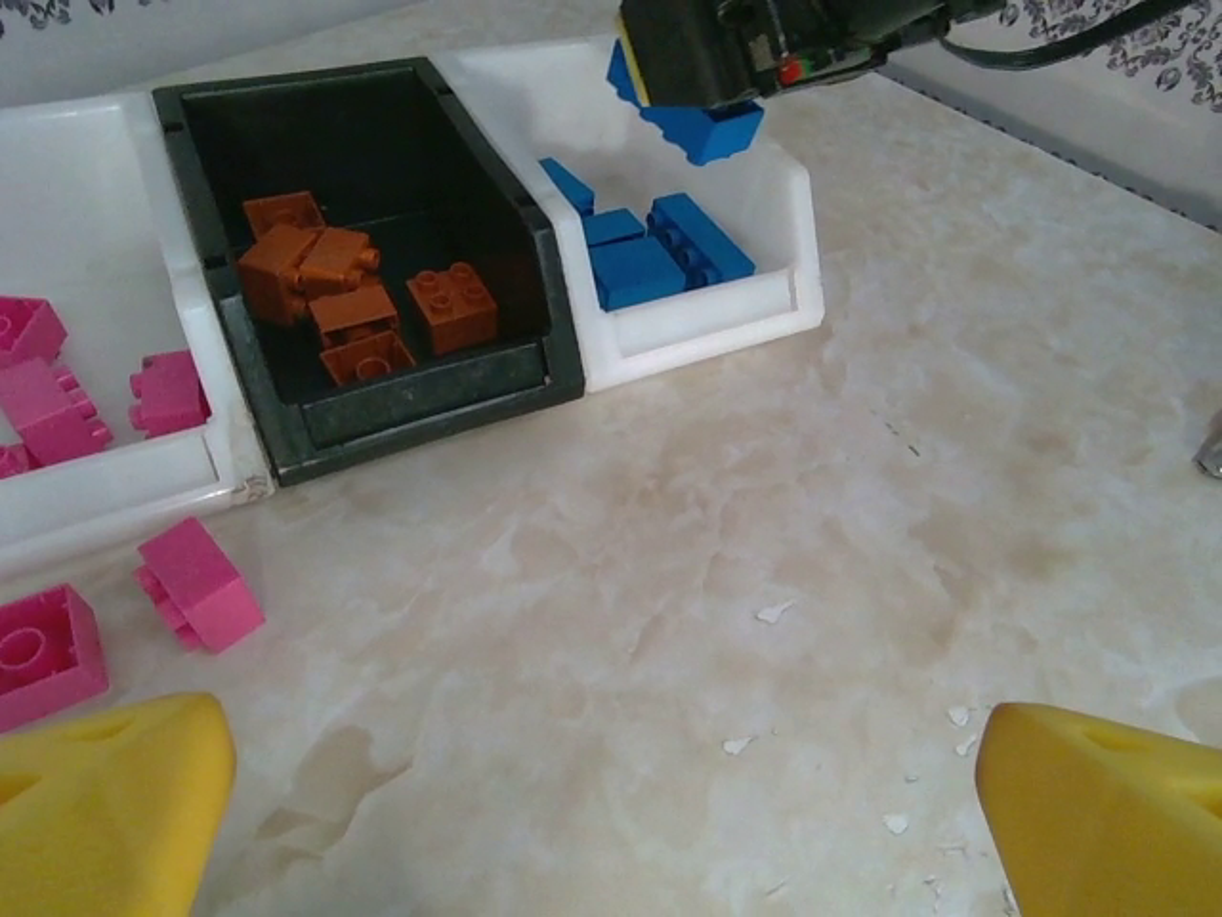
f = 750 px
how wide is the pink lego at x=197, y=591, more than 1.3cm? (yes/no)
yes
Quick check: width of the black container? Measure in centimetres. Leave out the unit.
11.9
length the pink lego at x=197, y=591 please
Measure in centimetres. Leave out the unit.
4.2
